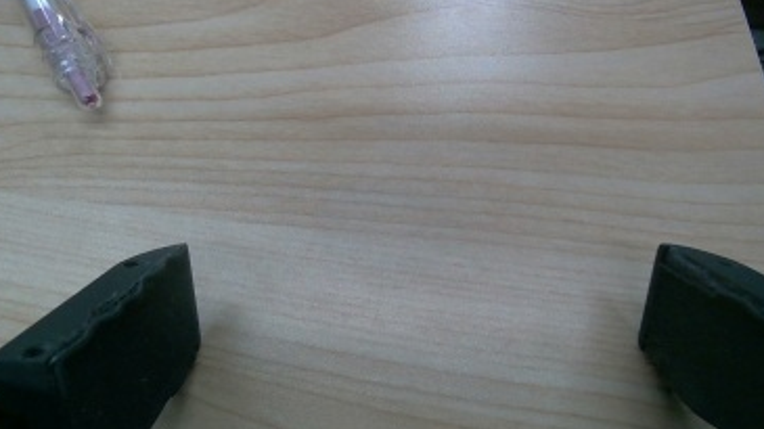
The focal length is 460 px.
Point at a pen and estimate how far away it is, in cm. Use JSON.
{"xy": [74, 53], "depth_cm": 12.4}
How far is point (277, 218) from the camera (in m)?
0.110
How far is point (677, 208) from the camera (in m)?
0.112
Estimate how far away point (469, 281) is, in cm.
10.3
